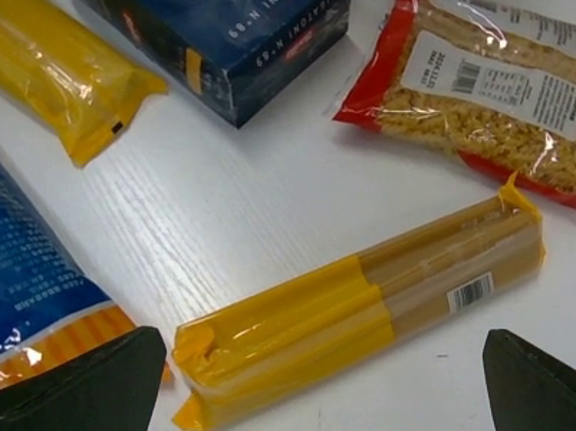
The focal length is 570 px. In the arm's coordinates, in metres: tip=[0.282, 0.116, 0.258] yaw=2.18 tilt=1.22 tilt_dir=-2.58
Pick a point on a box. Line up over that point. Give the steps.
Box: at (233, 7)
Where the gripper would land: (282, 420)
Offset right in the image ≈ -0.050 m
Offset up in the image ≈ 0.273 m
Image right, in the arm's axes = (cos(yaw), sin(yaw)) = (cos(2.18), sin(2.18)) = (-0.572, 0.820)
Image up, in the arm's axes = (-sin(yaw), cos(yaw)) = (-0.820, -0.572)
Move = offset right × image right + offset up × image up = -0.050 × (-0.572, 0.820) + 0.273 × (-0.820, -0.572) = (-0.195, -0.197) m
Target = tip + move = (0.282, 0.116) + (-0.195, -0.197) = (0.087, -0.081) m
Length of the move = √((-0.195)² + (-0.197)²) = 0.277 m
Lined up before moving (within 0.02 m)? 0.277 ≥ 0.02, so no
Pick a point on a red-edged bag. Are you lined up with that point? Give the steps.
Red-edged bag: at (504, 86)
Where the gripper would land: (282, 420)
Offset right in the image ≈ 0.155 m
Offset up in the image ≈ 0.243 m
Image right, in the arm's axes = (cos(yaw), sin(yaw)) = (cos(2.18), sin(2.18)) = (-0.572, 0.820)
Image up, in the arm's axes = (-sin(yaw), cos(yaw)) = (-0.820, -0.572)
Move = offset right × image right + offset up × image up = 0.155 × (-0.572, 0.820) + 0.243 × (-0.820, -0.572) = (-0.288, -0.012) m
Target = tip + move = (0.282, 0.116) + (-0.288, -0.012) = (-0.006, 0.104) m
Length of the move = √((-0.288)² + (-0.012)²) = 0.288 m
Lined up (within 0.02 m)? 0.288 ≥ 0.02, so no
